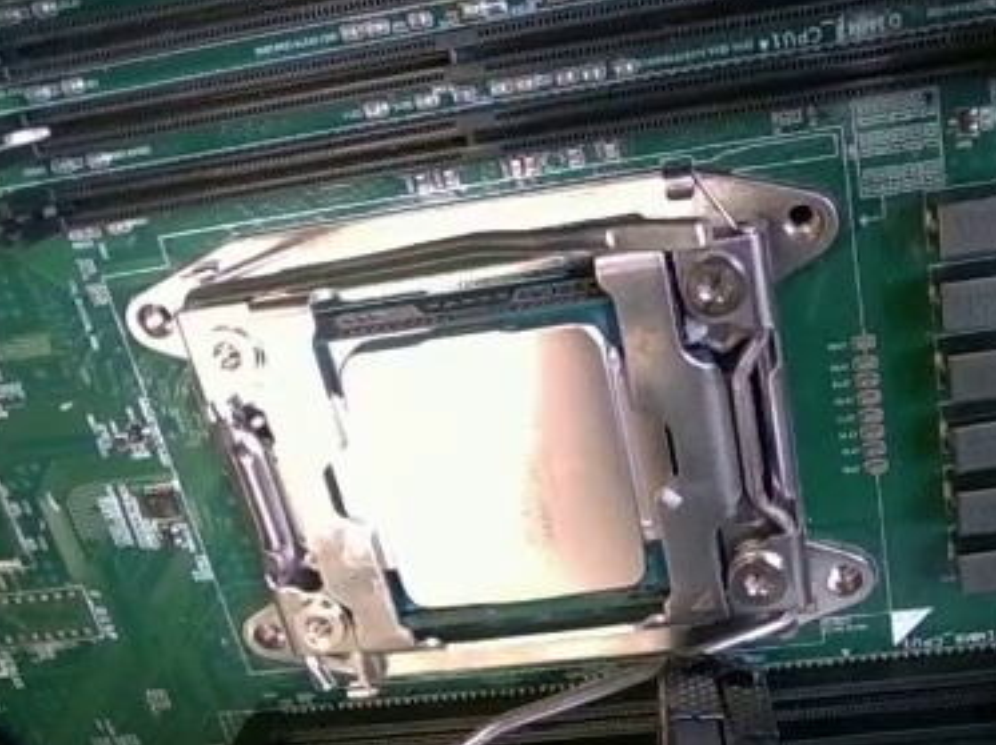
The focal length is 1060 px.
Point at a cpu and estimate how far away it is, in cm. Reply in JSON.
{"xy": [500, 465], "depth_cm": 15.1}
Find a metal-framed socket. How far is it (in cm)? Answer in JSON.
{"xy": [708, 305], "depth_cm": 14.1}
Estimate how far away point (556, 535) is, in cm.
15.5
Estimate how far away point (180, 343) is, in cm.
15.6
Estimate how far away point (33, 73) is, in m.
0.137
